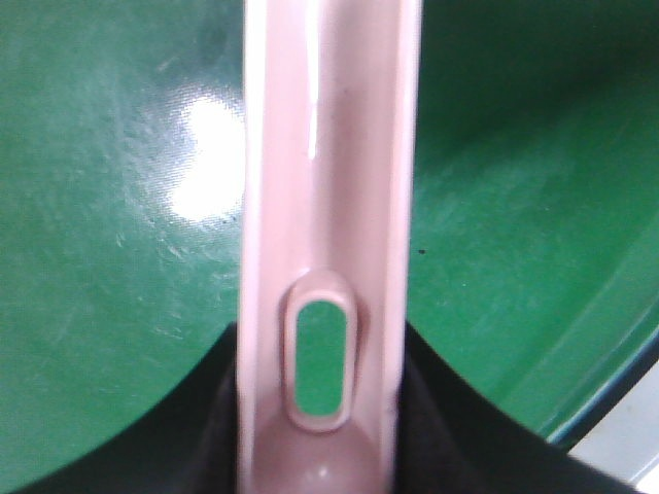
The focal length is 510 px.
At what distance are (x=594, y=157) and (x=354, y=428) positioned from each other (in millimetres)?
153

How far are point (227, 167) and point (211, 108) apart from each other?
23 millimetres

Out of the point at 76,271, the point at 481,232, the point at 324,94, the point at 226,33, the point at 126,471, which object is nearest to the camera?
the point at 126,471

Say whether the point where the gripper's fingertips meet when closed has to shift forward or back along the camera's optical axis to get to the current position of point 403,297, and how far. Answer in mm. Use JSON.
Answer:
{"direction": "back", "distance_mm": 19}

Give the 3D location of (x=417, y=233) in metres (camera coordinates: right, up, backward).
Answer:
(0.040, -0.003, -0.201)

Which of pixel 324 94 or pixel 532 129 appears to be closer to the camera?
pixel 324 94

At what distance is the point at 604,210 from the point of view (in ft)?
0.63

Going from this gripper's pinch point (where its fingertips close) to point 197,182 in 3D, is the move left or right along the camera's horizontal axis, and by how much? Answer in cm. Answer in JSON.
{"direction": "left", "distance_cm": 4.7}

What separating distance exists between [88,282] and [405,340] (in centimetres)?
16.9

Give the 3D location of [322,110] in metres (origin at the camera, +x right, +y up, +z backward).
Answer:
(0.001, 0.028, -0.126)

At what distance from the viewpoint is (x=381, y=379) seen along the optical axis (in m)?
0.09

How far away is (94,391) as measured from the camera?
251mm

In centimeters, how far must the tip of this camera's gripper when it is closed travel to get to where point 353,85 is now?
6.4

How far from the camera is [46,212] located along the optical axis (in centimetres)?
20.9

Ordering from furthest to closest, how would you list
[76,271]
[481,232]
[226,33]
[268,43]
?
[76,271] > [481,232] > [226,33] > [268,43]

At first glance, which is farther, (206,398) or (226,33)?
(226,33)

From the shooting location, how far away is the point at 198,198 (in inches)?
7.96

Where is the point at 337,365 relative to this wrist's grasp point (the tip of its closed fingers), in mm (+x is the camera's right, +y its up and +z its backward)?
(8, -32, -104)

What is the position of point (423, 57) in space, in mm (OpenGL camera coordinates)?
(36, 57, -173)

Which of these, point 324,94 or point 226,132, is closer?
point 324,94

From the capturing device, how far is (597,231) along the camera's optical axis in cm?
19.5

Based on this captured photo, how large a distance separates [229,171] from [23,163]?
8.1 cm

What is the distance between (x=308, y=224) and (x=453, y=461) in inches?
2.87

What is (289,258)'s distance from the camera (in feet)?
0.39

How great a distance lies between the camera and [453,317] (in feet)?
0.71

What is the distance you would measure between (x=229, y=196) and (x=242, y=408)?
4.76 inches

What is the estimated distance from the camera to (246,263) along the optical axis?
102 millimetres
